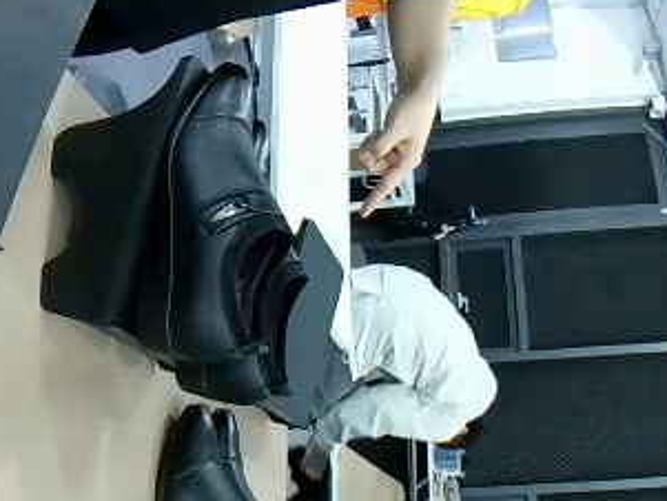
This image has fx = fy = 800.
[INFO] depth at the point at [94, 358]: 0.680 metres
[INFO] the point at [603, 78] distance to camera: 5.591 metres
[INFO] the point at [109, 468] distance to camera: 0.679 metres
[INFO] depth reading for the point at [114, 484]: 0.681 metres
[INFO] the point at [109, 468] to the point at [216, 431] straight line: 0.204 metres
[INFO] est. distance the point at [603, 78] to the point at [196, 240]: 5.534 metres
